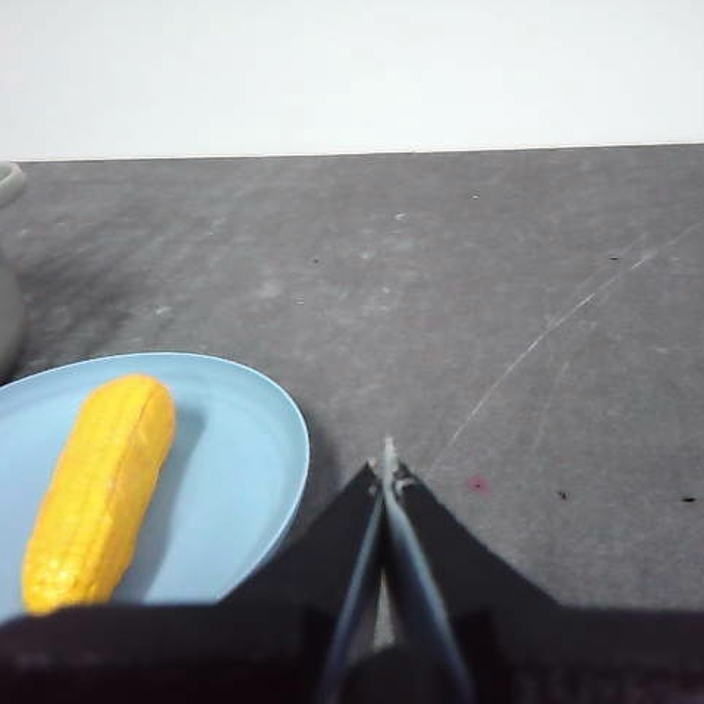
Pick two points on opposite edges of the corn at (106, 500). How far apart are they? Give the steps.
Physical size ≈ 3.9 cm
Endpoints: (50, 481), (146, 514)
Size in pixels = √((146 - 50)² + (514 - 481)²) = 102 px
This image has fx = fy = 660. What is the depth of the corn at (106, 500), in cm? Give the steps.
Distance from the camera = focal length × physical size / size in pixels = 660 × 3.9 / 102 = 25.2 cm
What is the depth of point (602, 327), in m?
0.404
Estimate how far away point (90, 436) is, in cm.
28.4
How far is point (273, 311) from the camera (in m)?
0.452
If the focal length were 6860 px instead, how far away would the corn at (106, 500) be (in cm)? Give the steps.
Distance from the camera = focal length × physical size / size in pixels = 6860 × 3.9 / 102 = 262.3 cm
